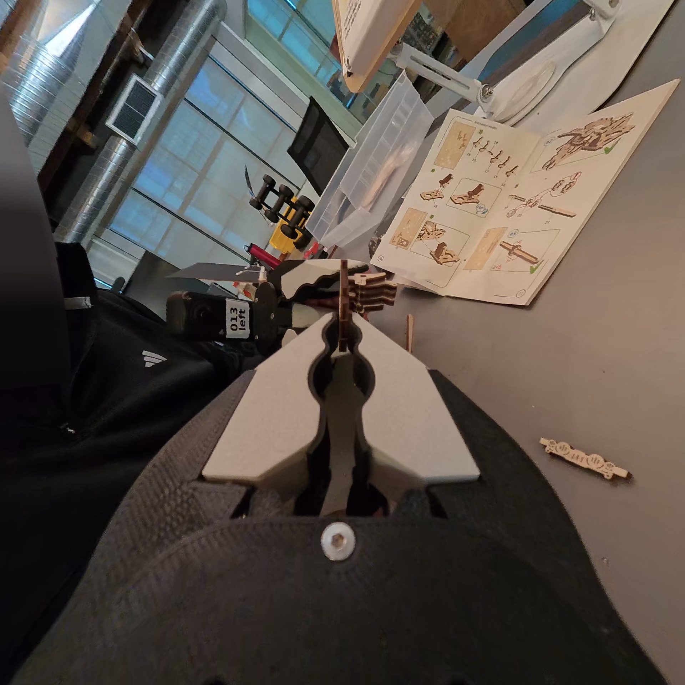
**In the actual world, the spot at pixel (x=230, y=375) is how far from the spot at pixel (x=467, y=33), in millimetres? Leave out the unit.**
3691

**Tell me the distance from the viewpoint to the spot at pixel (x=467, y=33). I need it in millimetres. Leave out the unit.**
2514

**Tell me if the spot at pixel (x=333, y=477) is farther away than the spot at pixel (x=364, y=201). (yes/no)**
no

**How far back from the spot at pixel (x=131, y=80) is the spot at pixel (x=146, y=164) along the optical axis, in millimetres? Leave out the unit.**
909

**The spot at pixel (x=574, y=443): more than 270 mm from the lens or not? (yes/no)**
no

**Please tell me the depth of the spot at pixel (x=230, y=375) as seen from the camera. I need it in millimetres. Leave out the unit.**
397

**Please estimate how far the spot at pixel (x=574, y=443) lies from the spot at pixel (x=146, y=164). I need it in millimetres. Leave out the unit.**
5764

